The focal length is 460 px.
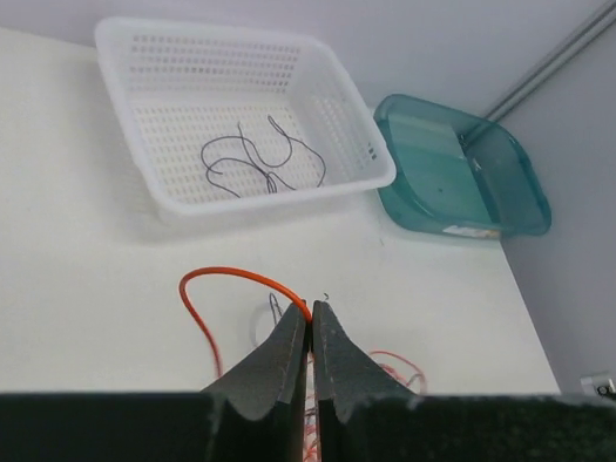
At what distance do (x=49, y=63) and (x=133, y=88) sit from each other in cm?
10.3

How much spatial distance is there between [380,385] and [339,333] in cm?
3.0

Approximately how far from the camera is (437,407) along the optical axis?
32 millimetres

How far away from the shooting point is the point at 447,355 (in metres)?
0.667

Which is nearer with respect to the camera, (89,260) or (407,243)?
(89,260)

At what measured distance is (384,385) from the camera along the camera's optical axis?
0.260 ft

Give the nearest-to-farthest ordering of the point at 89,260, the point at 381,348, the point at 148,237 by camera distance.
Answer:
1. the point at 89,260
2. the point at 148,237
3. the point at 381,348

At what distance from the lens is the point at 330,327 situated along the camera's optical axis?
117mm

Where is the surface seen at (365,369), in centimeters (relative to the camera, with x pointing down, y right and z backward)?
(2.7, 1.1, -8.8)

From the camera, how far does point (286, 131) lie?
0.727 metres

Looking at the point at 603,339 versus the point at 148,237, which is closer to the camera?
the point at 148,237

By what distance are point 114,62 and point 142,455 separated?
57.2cm

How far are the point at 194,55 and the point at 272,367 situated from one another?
0.615 metres

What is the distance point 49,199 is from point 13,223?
0.045m

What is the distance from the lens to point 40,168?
521 millimetres

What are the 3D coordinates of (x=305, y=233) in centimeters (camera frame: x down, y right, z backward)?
(0.5, -0.3, -65.3)

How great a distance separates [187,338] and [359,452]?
0.500 meters

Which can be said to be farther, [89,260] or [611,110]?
[611,110]

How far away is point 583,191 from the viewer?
0.808m

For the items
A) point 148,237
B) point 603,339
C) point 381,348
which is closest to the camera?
point 148,237

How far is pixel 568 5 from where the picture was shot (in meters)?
0.753

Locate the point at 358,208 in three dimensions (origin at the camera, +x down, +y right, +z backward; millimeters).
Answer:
(-35, 79, -727)

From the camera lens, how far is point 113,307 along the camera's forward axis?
0.482 meters
